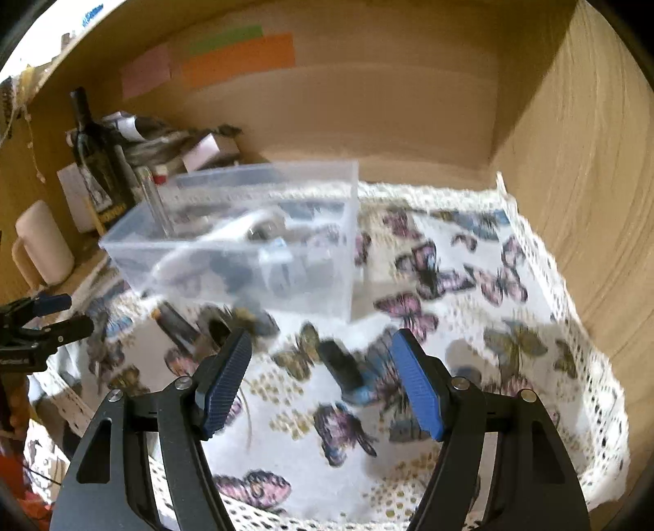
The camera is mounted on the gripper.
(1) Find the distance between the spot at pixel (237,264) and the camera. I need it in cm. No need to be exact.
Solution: 18
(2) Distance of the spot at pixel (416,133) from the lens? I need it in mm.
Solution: 333
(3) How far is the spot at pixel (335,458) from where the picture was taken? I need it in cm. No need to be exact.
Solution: 12
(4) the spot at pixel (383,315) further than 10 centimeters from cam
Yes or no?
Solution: Yes.
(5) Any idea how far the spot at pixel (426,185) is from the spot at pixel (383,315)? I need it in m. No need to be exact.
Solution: 0.29
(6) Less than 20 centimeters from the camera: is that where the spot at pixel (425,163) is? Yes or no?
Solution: No.
